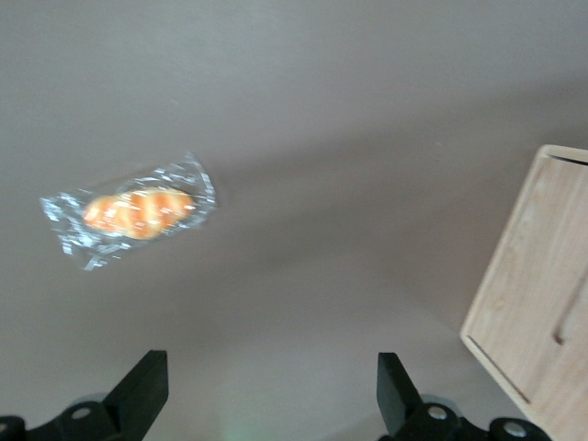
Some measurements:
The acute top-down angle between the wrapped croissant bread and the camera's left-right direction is 8°.
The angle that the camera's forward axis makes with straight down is 21°.
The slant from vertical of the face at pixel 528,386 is 3°.
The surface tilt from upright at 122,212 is 75°.
